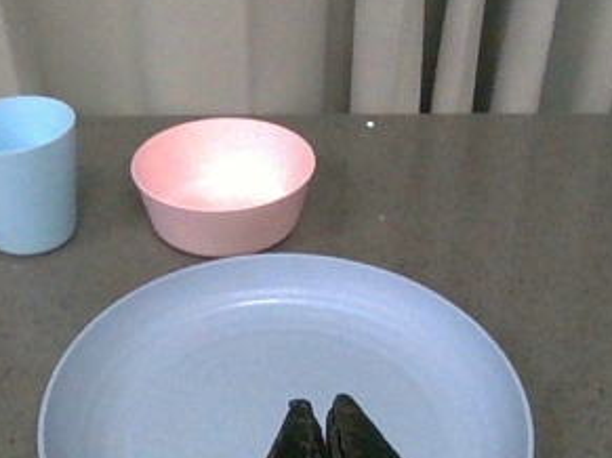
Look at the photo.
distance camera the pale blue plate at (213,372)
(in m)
0.426 meters.

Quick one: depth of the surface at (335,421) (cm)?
9.3 centimeters.

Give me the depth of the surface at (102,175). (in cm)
60.5 centimeters.

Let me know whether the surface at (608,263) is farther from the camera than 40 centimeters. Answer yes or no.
Yes.

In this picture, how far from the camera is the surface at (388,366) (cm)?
43.4 centimeters.

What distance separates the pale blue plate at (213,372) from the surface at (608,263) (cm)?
26.2 centimeters.

